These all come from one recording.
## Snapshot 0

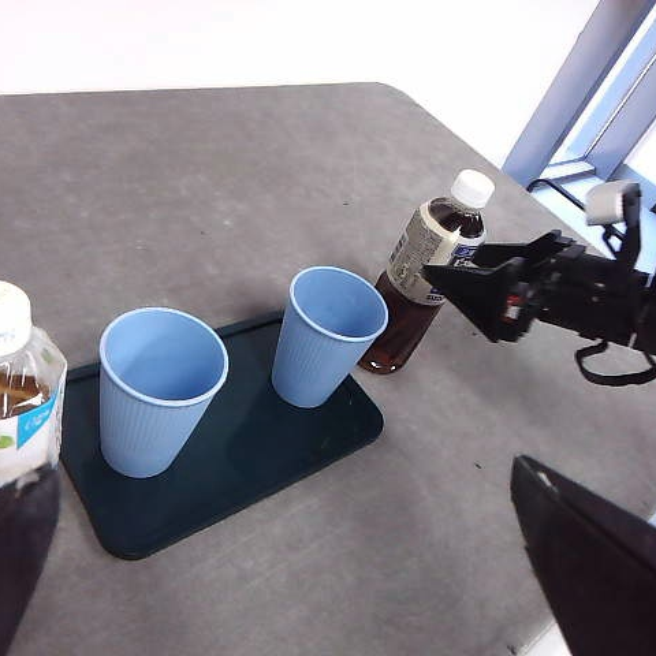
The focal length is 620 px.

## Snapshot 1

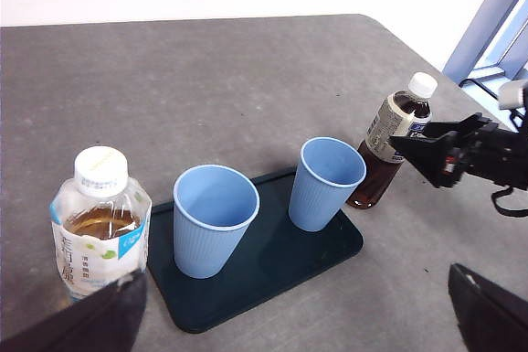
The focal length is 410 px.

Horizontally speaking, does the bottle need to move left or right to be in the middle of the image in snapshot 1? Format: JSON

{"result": "left"}

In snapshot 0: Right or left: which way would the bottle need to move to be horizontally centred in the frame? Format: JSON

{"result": "left"}

